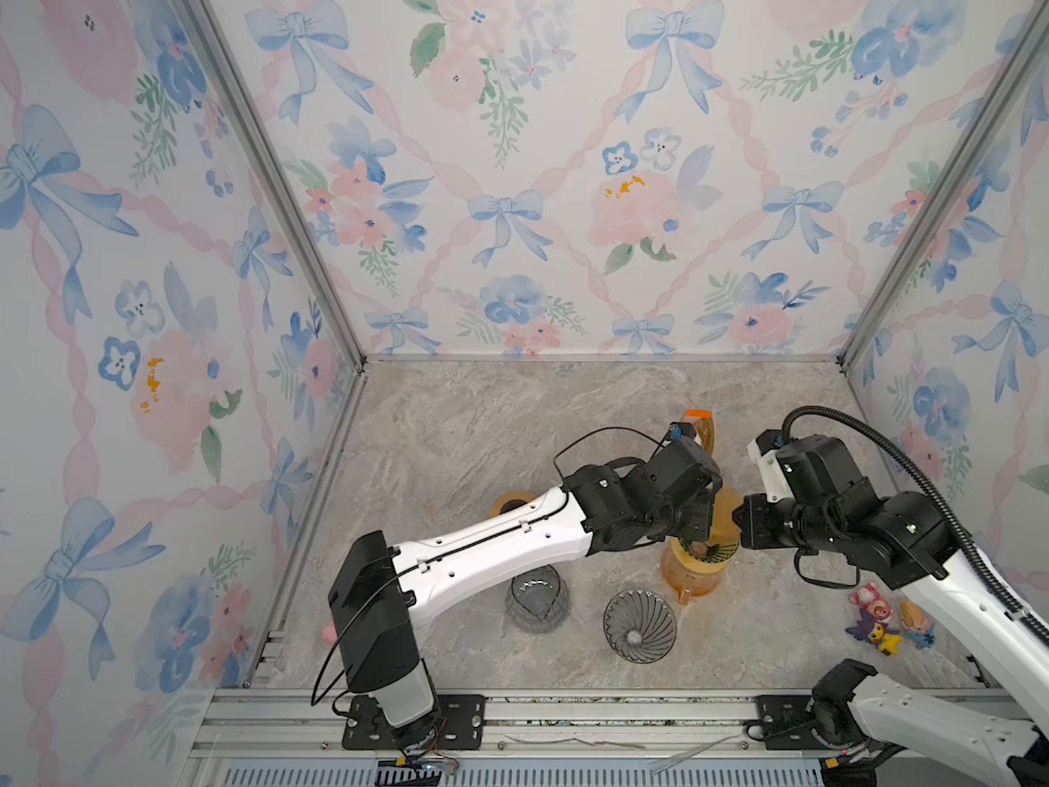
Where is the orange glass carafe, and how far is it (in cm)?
(688, 577), 83.4 cm
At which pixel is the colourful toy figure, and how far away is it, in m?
(871, 627), 0.823 m
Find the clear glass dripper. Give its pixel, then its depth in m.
(642, 627), 0.823 m
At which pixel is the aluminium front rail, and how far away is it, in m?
(517, 744), 0.743 m
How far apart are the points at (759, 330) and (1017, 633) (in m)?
0.902
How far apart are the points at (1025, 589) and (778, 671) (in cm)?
39.4
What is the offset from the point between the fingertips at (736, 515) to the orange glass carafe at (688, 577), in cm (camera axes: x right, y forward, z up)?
-4.6, 10.1, -12.1
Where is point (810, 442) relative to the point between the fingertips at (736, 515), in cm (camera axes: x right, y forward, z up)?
2.6, -17.2, 11.4
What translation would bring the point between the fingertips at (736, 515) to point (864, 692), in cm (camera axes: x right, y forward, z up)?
12.8, -9.7, -20.0
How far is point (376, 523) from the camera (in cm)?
96.6
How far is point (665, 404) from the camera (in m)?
1.164
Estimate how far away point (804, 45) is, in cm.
80.1
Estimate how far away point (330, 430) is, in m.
1.169
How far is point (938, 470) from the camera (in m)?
0.977
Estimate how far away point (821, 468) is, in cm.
52.3
